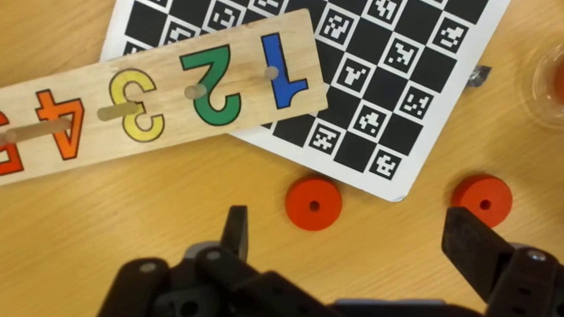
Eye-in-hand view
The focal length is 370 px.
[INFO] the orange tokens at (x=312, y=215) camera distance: 9.4 inches
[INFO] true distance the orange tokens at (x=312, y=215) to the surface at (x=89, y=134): 5.6 inches
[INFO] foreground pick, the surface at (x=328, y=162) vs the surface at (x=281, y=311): the surface at (x=281, y=311)
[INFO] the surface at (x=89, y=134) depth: 8.3 inches
